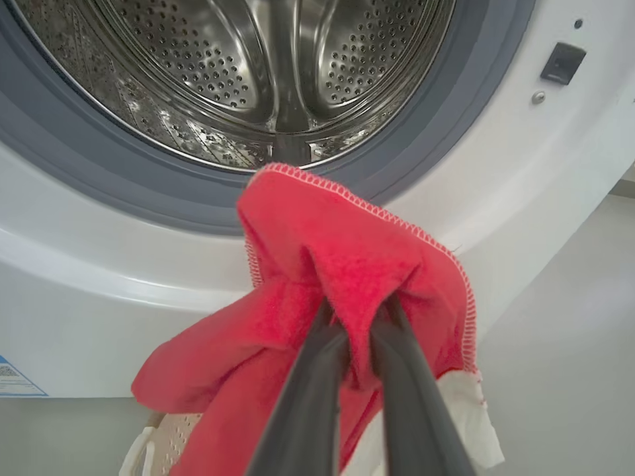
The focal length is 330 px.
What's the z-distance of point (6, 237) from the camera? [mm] ~238mm
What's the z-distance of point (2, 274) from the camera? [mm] ~248mm
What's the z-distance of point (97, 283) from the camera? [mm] ~269mm
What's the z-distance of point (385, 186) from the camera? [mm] ~228mm
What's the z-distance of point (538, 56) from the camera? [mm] ~167mm
